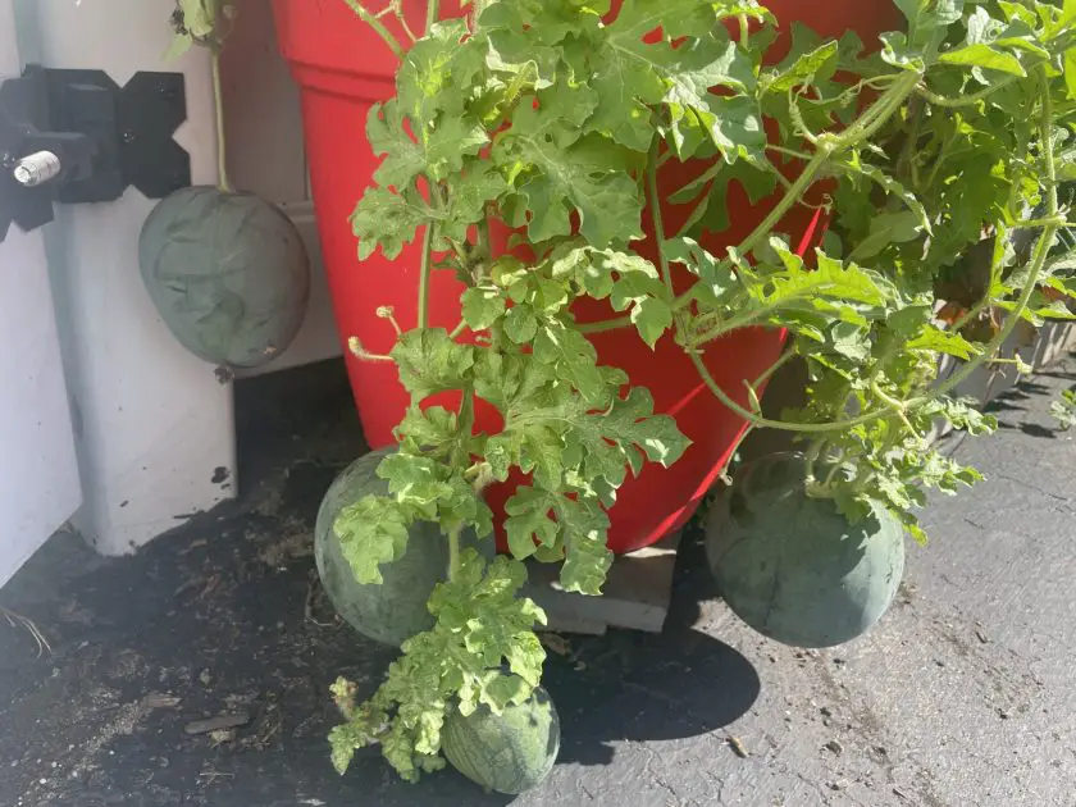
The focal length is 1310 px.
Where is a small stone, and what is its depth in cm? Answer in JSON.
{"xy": [218, 723], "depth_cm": 120.8}
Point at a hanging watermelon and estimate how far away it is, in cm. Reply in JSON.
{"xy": [226, 274], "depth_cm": 128.1}
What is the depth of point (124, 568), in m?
1.39
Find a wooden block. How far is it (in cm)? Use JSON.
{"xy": [619, 598], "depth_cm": 132.8}
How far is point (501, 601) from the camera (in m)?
1.07
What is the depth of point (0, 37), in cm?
118.5
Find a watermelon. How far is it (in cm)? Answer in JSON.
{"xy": [401, 575], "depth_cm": 112.8}
